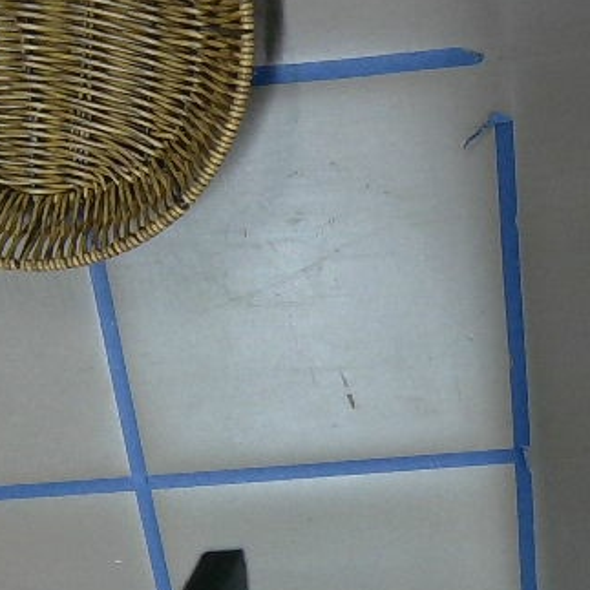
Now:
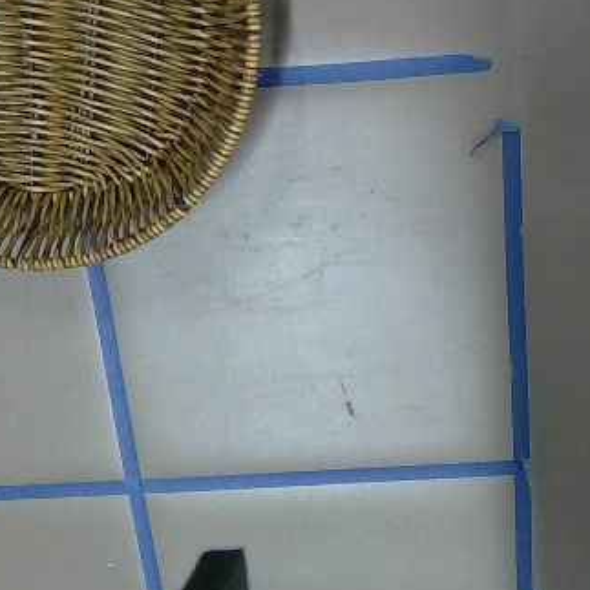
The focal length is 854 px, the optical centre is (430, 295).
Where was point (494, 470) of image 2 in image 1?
[494, 458]
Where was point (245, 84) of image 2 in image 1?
[240, 83]
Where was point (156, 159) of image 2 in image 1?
[154, 159]
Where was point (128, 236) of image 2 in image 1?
[129, 235]
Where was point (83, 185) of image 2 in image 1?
[83, 186]
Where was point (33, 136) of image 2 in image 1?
[33, 139]
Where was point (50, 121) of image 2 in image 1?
[49, 124]
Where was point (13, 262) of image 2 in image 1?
[16, 263]
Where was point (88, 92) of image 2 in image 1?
[86, 94]
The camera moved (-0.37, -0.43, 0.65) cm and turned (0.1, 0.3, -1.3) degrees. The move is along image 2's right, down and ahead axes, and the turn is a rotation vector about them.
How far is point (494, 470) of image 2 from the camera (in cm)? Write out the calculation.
In image 1: (494, 458)
Lens distortion: small
Without the rotation = (494, 458) rotated by (-0.1, -0.3, 1.3) degrees = (486, 461)
Parallax in y = 461 - 470 = -9 px, too small to triangulate
Estimated depth: about 52.8 cm
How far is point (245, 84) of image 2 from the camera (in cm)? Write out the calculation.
In image 1: (240, 83)
Lens distortion: small
Without the rotation = (240, 83) rotated by (-0.1, -0.3, 1.3) degrees = (240, 80)
Parallax in x = 240 - 245 = -5 px, too small to triangulate
Estimated depth: about 42.0 cm
